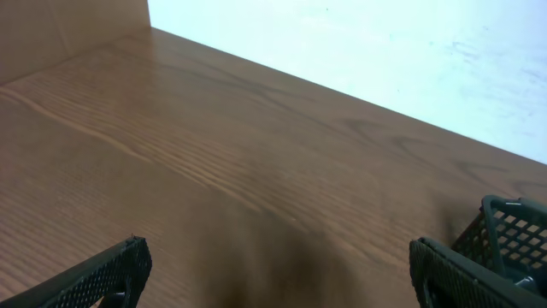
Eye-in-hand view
Query: Estimate how far from the lens the dark basket at pixel (513, 224) is. Measure in millimetres. Leave out the unit.
Result: 306
Query: need distance the dark basket at pixel (513, 224) to pixel (145, 85)
Measure in millimetres. Leave out the unit.
Result: 569
Query: Roughly how far is pixel (179, 275) from pixel (473, 74) in the actual scene in millimetres? Leave out the unit.
Result: 532
